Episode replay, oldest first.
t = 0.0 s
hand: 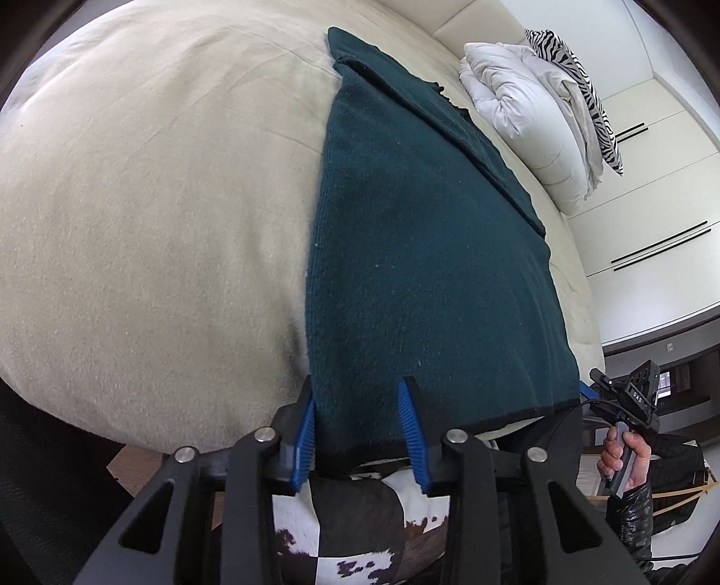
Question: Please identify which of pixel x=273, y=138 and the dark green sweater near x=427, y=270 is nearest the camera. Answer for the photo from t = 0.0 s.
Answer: pixel x=273, y=138

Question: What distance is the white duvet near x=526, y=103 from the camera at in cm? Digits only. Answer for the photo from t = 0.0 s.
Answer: 49.7

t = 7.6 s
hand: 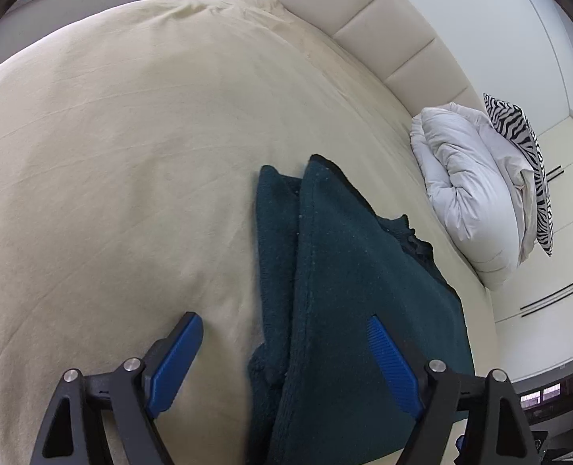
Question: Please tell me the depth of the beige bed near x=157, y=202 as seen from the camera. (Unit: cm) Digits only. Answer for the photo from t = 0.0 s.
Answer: 9.0

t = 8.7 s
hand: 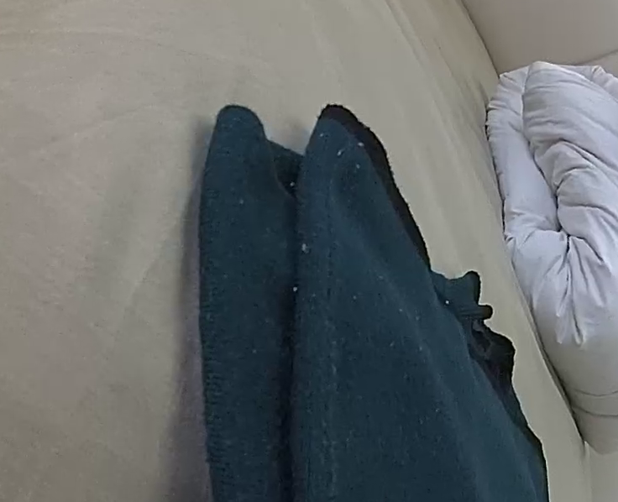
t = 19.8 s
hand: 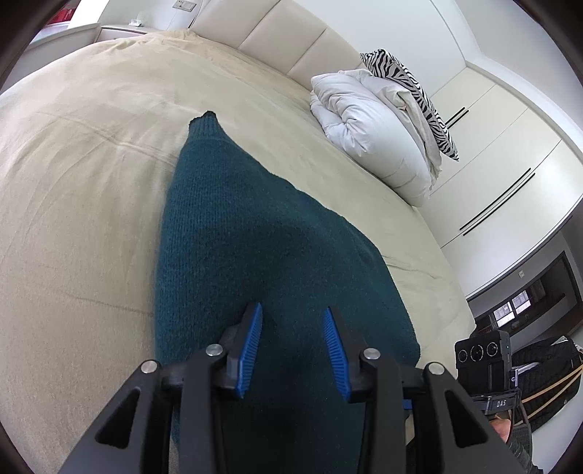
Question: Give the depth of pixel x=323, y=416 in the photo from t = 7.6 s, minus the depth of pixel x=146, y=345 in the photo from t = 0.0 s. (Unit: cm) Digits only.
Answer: 3.3

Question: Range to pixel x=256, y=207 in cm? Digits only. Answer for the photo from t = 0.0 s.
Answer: 12.1

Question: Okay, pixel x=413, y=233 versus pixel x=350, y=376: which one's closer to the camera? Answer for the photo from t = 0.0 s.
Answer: pixel x=350, y=376

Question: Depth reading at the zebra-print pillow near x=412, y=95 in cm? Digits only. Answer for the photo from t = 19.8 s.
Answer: 59.0

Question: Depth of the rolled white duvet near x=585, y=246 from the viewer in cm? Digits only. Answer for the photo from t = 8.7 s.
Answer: 61.4

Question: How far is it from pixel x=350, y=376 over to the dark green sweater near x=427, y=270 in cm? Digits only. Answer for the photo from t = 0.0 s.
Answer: 9.8

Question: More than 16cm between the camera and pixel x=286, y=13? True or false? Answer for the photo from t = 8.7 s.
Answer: True

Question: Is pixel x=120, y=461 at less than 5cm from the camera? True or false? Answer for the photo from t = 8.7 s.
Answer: False

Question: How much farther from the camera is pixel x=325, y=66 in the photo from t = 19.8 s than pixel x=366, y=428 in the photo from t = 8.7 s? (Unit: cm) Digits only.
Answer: 117.2

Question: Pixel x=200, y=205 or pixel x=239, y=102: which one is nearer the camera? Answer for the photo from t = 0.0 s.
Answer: pixel x=200, y=205

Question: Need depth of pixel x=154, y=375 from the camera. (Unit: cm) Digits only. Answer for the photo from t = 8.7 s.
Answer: 10.4

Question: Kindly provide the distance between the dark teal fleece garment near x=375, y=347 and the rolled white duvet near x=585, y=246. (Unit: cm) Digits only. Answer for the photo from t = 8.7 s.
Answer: 56.6

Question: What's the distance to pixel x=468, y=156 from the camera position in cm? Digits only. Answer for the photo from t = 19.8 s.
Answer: 146.8

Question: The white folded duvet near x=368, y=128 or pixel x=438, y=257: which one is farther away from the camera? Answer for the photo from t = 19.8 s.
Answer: pixel x=438, y=257

